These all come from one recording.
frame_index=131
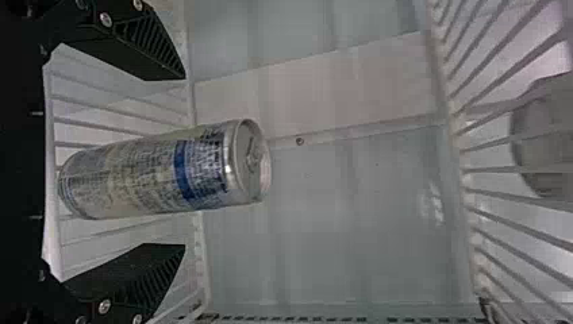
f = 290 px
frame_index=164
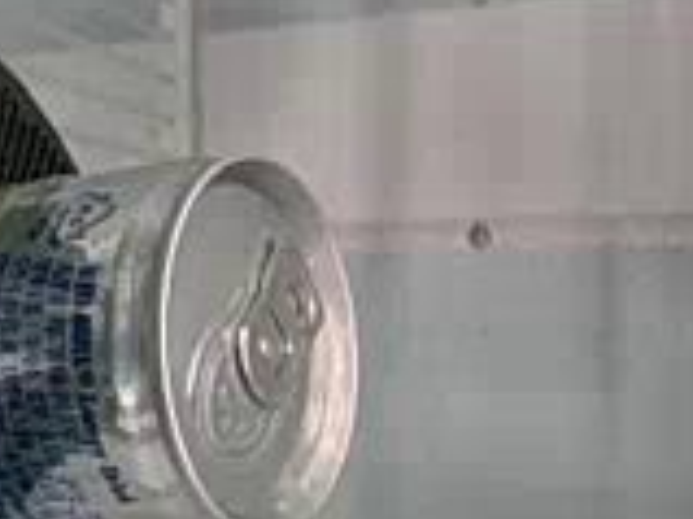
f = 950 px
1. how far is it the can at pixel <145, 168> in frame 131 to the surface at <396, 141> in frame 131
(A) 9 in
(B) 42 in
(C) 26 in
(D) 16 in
A
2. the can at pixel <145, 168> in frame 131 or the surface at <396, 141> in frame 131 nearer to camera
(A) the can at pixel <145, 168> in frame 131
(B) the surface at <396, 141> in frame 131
A
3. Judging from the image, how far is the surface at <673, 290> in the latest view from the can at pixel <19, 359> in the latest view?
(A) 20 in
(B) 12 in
B
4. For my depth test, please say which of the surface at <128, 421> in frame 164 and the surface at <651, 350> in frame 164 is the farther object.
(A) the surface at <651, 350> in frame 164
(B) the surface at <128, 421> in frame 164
A
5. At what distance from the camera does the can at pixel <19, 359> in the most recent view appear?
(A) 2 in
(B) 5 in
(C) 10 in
B
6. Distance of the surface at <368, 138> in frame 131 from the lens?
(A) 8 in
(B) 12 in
B
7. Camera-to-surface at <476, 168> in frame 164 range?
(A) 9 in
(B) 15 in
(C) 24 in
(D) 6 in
B
